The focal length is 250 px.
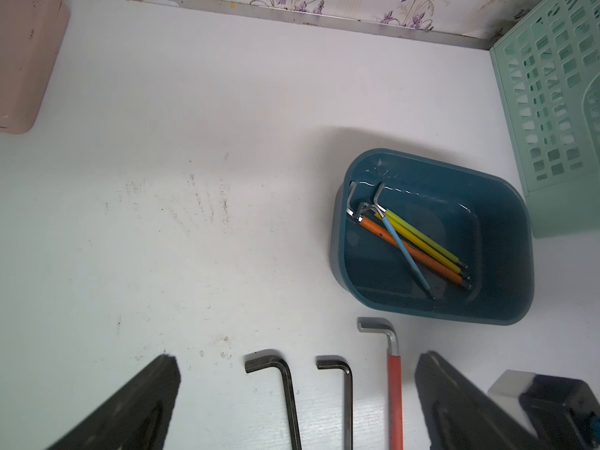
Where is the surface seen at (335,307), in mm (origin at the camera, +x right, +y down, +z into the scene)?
(43, 95, 310)

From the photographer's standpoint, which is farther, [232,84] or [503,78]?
[503,78]

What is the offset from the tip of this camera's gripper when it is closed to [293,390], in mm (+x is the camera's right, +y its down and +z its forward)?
(-7, 121, 185)

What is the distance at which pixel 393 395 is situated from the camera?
0.989 ft

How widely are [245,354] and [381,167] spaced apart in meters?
0.259

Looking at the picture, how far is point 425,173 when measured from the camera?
32.0cm

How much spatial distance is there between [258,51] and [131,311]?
34.2 centimetres

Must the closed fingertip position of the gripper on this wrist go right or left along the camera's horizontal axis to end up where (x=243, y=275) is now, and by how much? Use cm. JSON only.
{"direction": "left", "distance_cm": 6.5}

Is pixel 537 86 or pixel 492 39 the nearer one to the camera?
pixel 537 86

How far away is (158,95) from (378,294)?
0.358 m

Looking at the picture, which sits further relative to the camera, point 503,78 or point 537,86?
point 503,78

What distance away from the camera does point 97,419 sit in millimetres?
64

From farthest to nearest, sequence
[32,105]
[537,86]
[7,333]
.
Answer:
[537,86]
[32,105]
[7,333]

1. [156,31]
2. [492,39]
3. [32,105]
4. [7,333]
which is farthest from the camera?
[492,39]

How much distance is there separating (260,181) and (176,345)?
195mm

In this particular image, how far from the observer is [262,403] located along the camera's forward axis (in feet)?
0.905

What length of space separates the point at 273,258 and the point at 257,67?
24.5cm

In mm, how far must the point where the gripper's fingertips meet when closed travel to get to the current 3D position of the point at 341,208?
192

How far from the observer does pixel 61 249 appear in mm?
260

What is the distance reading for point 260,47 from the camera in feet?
1.145

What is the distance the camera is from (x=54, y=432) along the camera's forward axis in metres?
0.236

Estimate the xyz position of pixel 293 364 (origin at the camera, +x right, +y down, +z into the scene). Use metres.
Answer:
(-0.008, 0.149, 0.289)

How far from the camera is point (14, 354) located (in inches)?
9.41

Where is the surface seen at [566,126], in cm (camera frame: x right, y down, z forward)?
(37.3, -13.0, 35.3)

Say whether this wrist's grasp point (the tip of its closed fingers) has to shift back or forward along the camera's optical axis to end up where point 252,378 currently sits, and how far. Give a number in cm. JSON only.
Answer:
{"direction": "forward", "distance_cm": 18.2}

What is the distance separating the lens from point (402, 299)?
0.325m

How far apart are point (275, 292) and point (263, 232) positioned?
6.8cm
